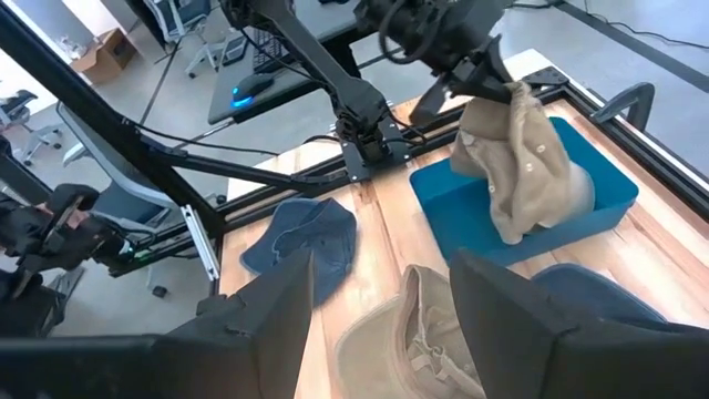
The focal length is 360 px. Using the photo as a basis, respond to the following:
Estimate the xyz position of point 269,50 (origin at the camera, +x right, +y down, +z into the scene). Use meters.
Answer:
(-0.250, -0.460, 1.085)

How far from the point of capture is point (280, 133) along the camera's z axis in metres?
2.583

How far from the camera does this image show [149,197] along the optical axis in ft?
5.703

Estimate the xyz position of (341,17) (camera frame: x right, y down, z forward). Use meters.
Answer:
(-0.027, -0.484, 0.934)

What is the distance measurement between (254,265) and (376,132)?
330 millimetres

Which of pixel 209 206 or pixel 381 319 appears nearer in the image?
pixel 381 319

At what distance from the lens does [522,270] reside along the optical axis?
19.58 inches

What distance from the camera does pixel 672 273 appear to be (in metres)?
0.431

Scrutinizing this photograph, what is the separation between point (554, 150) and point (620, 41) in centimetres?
220.4

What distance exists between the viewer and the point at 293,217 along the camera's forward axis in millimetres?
678

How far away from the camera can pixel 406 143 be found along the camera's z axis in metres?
0.706

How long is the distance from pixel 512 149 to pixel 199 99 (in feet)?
12.482

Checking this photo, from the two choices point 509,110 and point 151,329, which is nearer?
point 509,110

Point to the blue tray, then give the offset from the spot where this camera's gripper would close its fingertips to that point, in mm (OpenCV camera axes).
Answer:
[604, 190], offset (342, -36, 387)

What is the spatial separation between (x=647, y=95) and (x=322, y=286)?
0.612m

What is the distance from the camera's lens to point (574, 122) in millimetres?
623

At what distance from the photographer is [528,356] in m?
0.068
